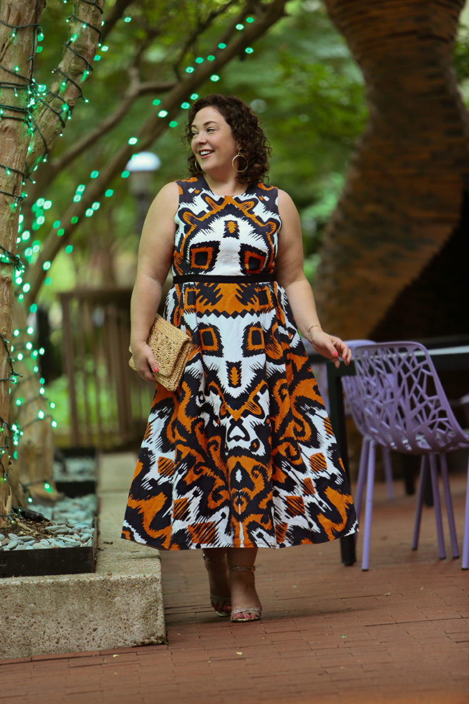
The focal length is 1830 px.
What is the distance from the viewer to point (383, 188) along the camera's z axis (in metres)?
14.1

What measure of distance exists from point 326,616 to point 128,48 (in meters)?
15.3

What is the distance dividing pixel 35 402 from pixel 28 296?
1337 millimetres

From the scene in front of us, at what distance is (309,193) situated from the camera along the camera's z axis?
120 ft

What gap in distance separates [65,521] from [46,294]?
114 feet

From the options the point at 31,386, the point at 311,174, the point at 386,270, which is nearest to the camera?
the point at 31,386

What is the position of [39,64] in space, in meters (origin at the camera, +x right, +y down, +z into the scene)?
(-2.19, -3.23, 20.64)

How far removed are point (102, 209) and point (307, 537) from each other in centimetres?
2671

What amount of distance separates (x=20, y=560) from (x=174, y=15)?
10.3 metres

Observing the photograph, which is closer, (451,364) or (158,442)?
(158,442)

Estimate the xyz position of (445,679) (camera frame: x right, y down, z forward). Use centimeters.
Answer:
(62, 97, 541)

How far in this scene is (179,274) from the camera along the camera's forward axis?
7.00 m

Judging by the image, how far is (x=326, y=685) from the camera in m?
5.45

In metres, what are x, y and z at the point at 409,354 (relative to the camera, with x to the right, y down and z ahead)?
(0.80, 0.01, 8.34)

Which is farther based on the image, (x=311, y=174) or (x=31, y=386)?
(x=311, y=174)

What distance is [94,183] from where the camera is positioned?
537 inches

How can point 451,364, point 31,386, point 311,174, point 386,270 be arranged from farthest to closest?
point 311,174 > point 386,270 > point 31,386 > point 451,364

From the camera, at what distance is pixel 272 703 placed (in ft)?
17.1

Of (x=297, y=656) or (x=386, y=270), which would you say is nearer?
(x=297, y=656)

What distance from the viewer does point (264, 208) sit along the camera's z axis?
6.98 meters

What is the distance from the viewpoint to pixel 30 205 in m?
12.6

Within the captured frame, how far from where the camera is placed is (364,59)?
1338 centimetres

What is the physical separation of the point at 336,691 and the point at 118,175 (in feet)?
28.3
